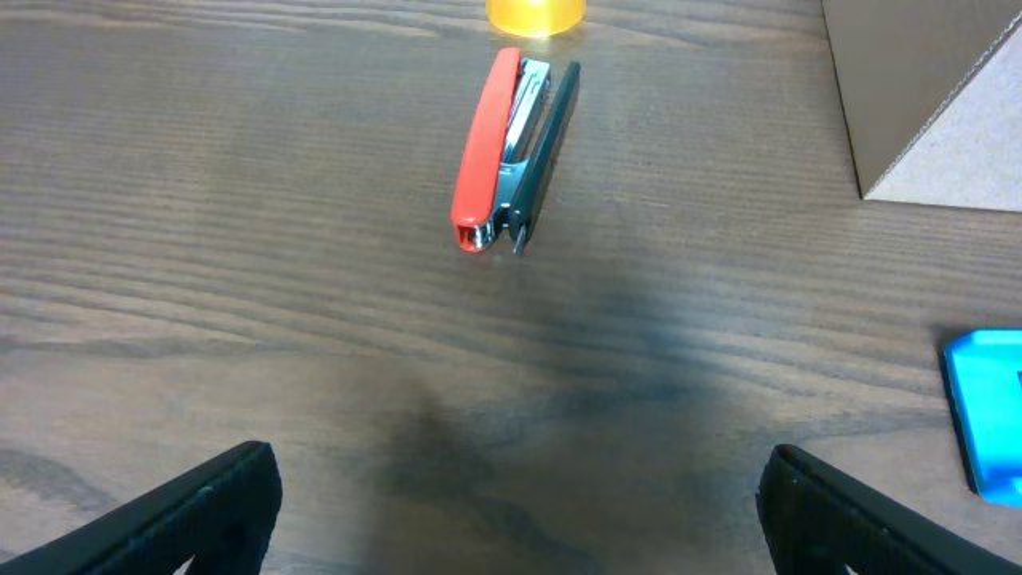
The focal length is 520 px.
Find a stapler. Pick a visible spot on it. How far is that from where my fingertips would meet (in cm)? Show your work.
Where the fingertips would meet: pixel (510, 472), depth ~ 9.5 cm
Stapler: pixel (505, 174), depth ~ 20.5 cm
Ahead = object depth - fingertip depth = 20.5 - 9.5 = 11.0 cm
Right of the fingertips ~ -0.3 cm
Down from the fingertips ~ -7.9 cm
Straight-line distance = sqrt(ahead**2 + right**2 + down**2) = sqrt(11.0**2 + (-0.3)**2 + (-7.9)**2) = 13.5 cm
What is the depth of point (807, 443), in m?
0.17
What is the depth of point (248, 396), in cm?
18.6
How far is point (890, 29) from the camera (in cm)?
20.2
